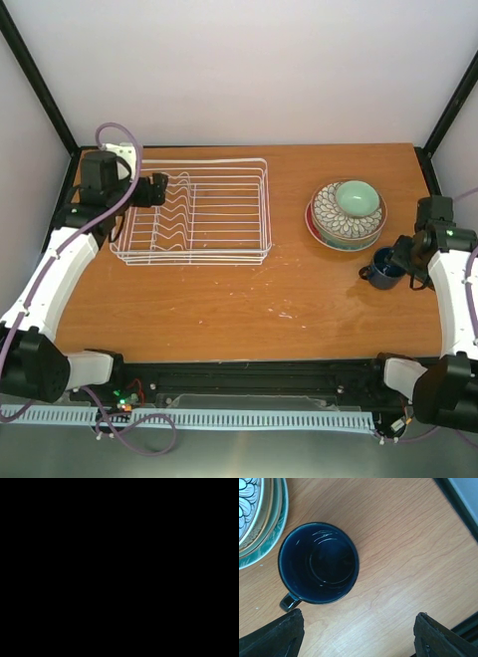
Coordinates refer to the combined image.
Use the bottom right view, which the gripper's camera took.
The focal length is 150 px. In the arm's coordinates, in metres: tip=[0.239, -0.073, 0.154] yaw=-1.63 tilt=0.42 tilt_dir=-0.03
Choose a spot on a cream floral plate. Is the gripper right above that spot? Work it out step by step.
Cream floral plate: pixel (246, 504)
Going straight down, the gripper lands at: (361, 581)
Error right in the image ≈ -0.152 m
Error up in the image ≈ 0.110 m
Image right, in the arm's axes = (cos(yaw), sin(yaw)) = (cos(-1.63), sin(-1.63)) = (-0.059, -0.998)
Image up, in the arm's axes = (-sin(yaw), cos(yaw)) = (0.998, -0.059)
Move = error right · image right + error up · image up = -0.152 · (-0.059, -0.998) + 0.110 · (0.998, -0.059) = (0.119, 0.145) m
Target = tip + move = (0.239, -0.073) + (0.119, 0.145) = (0.358, 0.072) m
Distance to move = √(0.119² + 0.145²) = 0.188 m
Lined up (within 0.02 m)? 0.188 ≥ 0.02, so no
